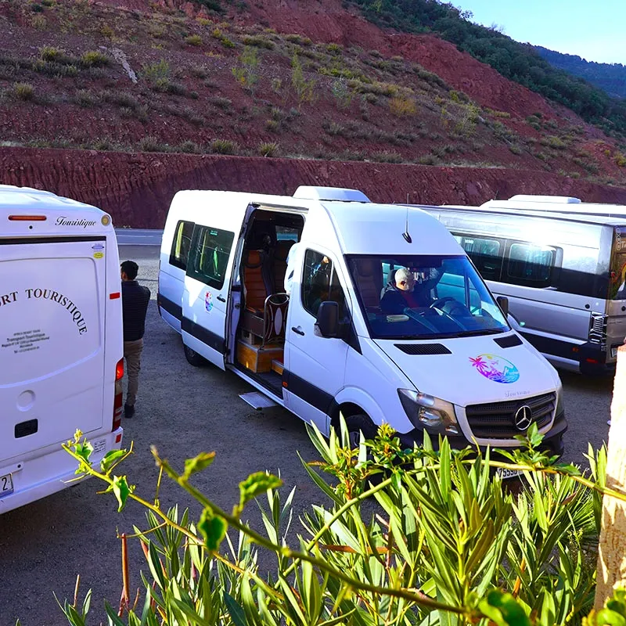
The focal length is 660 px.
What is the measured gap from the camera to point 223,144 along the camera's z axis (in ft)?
124

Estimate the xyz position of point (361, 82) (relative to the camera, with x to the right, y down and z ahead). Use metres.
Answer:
(4.04, -19.06, 54.34)

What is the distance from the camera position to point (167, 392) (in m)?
8.59

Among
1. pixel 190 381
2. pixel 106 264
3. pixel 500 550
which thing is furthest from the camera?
pixel 190 381

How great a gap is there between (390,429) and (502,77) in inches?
3196

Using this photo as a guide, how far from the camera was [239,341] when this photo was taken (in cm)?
860

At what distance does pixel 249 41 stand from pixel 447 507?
5865cm

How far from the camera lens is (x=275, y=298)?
8883 millimetres

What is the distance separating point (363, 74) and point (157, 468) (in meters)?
56.8

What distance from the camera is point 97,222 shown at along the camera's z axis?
5219mm

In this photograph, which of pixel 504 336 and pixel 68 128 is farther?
pixel 68 128

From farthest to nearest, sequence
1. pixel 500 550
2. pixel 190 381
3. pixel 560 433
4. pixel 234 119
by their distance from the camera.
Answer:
pixel 234 119 → pixel 190 381 → pixel 560 433 → pixel 500 550

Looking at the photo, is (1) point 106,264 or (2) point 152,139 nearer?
(1) point 106,264

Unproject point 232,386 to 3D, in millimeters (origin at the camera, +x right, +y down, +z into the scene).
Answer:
(-1107, 1000, 8984)

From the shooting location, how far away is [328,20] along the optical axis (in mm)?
70625

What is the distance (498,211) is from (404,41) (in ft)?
230

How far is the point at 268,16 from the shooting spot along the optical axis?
6869 cm

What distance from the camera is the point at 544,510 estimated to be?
304 cm

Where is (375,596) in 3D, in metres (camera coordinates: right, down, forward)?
(0.21, 0.94, 2.18)

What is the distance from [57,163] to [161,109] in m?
9.25

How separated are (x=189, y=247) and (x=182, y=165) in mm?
26039

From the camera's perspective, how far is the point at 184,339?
31.8 feet

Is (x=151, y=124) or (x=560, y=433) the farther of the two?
(x=151, y=124)
